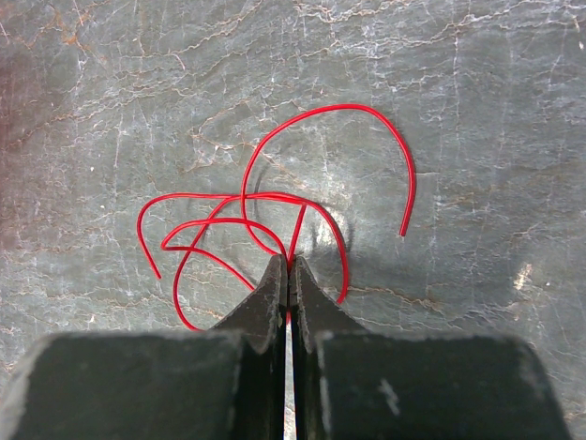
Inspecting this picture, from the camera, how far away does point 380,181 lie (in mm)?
147

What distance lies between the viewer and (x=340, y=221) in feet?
0.51

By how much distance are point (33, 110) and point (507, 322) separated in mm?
315

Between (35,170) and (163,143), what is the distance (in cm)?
12.9

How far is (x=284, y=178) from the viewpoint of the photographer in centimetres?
16.8

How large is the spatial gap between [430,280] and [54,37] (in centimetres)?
28.1

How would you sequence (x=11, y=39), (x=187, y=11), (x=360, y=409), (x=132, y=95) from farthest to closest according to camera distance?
1. (x=11, y=39)
2. (x=132, y=95)
3. (x=187, y=11)
4. (x=360, y=409)

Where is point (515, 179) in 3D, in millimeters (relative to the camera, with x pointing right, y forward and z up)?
(77, 126, 14)

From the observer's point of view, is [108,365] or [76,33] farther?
[76,33]

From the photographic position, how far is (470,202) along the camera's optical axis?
0.13 metres

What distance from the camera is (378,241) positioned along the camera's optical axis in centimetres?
14.8

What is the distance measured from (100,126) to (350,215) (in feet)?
0.56

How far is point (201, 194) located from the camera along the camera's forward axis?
190 millimetres

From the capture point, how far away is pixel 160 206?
0.20 meters

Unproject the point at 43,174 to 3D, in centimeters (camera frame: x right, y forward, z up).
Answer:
(-17.6, 25.6, 3.2)

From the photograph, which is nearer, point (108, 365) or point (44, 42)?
point (108, 365)

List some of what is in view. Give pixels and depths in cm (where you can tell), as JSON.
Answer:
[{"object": "grey counter", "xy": [464, 89], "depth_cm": 13.2}, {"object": "looped red cable", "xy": [277, 196]}]

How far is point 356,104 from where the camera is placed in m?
0.15
